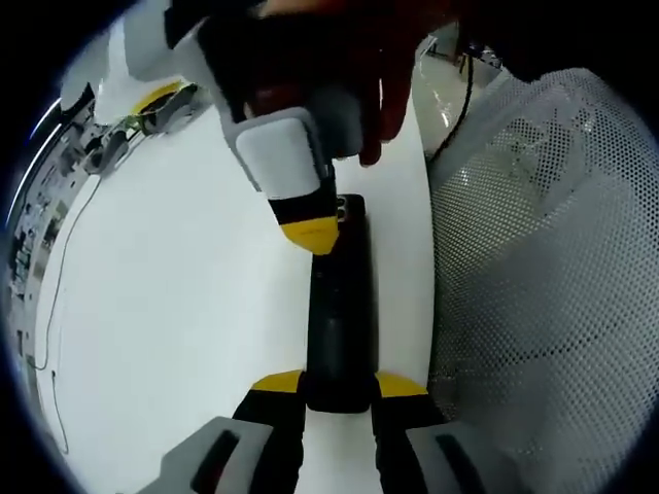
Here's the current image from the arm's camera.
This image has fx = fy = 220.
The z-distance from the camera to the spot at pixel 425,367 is 119 mm.
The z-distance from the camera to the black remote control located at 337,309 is 123 mm.
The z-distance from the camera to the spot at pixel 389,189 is 180 mm.
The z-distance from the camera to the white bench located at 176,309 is 139 mm.
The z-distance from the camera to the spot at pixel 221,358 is 124 mm.
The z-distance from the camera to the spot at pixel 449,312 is 134 mm.
